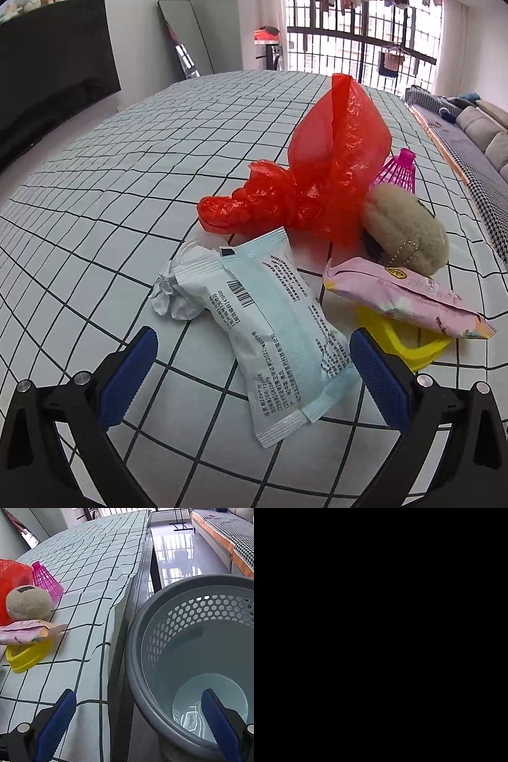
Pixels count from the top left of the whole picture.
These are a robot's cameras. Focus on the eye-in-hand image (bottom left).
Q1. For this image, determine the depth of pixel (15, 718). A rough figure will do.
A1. It's 5 in away.

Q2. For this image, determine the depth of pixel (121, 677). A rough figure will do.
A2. It's 7 in away.

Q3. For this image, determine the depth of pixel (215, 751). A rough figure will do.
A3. It's 4 in away.

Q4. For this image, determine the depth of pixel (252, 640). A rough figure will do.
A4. It's 10 in away.

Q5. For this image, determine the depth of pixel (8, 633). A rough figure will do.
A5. It's 7 in away.

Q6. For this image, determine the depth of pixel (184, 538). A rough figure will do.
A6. It's 91 in away.

